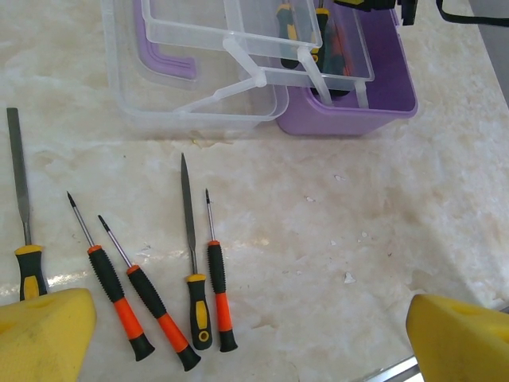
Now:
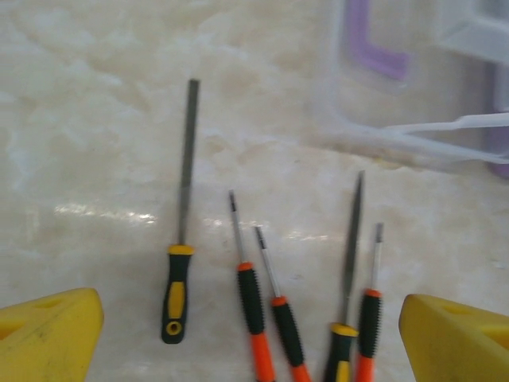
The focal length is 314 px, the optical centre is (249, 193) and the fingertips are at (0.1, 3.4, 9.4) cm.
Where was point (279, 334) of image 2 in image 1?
[139, 296]
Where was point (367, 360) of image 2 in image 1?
[220, 295]
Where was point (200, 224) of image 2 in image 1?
[45, 226]
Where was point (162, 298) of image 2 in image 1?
[18, 293]
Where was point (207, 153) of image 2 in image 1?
[38, 166]
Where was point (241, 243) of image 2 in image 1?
[87, 231]
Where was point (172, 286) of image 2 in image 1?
[25, 281]
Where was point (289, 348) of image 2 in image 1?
[150, 303]
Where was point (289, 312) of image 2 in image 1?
[144, 276]
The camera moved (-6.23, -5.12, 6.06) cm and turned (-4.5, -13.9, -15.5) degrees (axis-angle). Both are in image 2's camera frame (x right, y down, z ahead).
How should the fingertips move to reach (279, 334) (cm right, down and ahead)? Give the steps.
Match in image 1: (139, 296)
Lens distortion: small
Corrected for the turn = (139, 296) rotated by (4.5, 13.9, 15.5) degrees = (202, 244)
Shift in y = 244 − 334 = -90 px
Pixels from centre = 244 − 193 = 51 px
Depth = (focal length × move down − pixels from centre × move ahead) ÷ shift = (314 × (-5.12) − 51 × 6.06) ÷ (-90) = (-1607.68 − 309.06) ÷ (-90) = -1916.74 ÷ (-90) = 21.3 cm
Right of the camera = (x − centre x) × depth ÷ focal length = (279 − 249) × 21.3 ÷ 314 = 2.0 cm
Down from the camera = (y − centre y) × depth ÷ focal length = (334 − 193) × 21.3 ÷ 314 = 9.6 cm
Offset = (right, down, depth) − fingertips = (2.0, 9.6, 21.3) − (0.1, 3.4, 9.4) = (1.9, 6.2, 11.9) cm
If I closed now, would that point be between the fingertips? no
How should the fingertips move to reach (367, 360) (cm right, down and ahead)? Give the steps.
Match in image 1: (220, 295)
Lens distortion: small
Corrected for the turn = (220, 295) rotated by (4.5, 13.9, 15.5) degrees = (273, 267)
Shift in x = 273 − 367 = -94 px
Pixels from centre = 273 − 249 = 24 px
Depth = (focal length × move right − pixels from centre × move ahead) ÷ shift = (314 × (-6.23) − 24 × 6.06) ÷ (-94) = (-1956.22 − 145.44) ÷ (-94) = -2101.66 ÷ (-94) = 22.4 cm
Right of the camera ≈ 8.5 cm
Down from the camera ≈ 12.1 cm
Offset = (right, down, depth) − fingertips = (8.5, 12.1, 22.4) − (0.1, 3.4, 9.4) = (8.4, 8.7, 13.0) cm
If I closed now, would that point be between the fingertips? no
